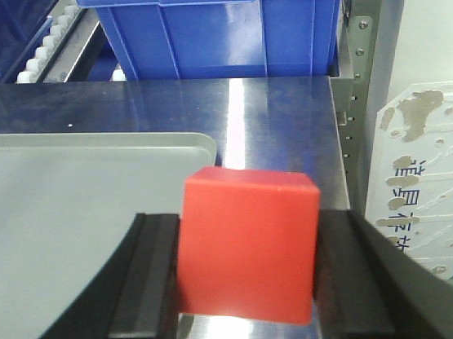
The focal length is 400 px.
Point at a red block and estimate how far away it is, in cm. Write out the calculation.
Position in the image: (249, 243)
Opposite edges: (242, 317), (252, 170)
Size in the image = sqrt((252 - 242)^2 + (317 - 170)^2) = 147 px
Real size ≈ 3.6 cm
Depth = focal length * real size / size in the image = 400 * 3.6 / 147 = 9.8 cm
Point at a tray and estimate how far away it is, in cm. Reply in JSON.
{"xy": [65, 217], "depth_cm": 40.7}
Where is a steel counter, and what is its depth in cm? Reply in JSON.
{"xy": [260, 119], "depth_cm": 51.6}
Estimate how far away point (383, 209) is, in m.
1.011
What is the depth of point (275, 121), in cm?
51.1
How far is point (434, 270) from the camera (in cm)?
116.2
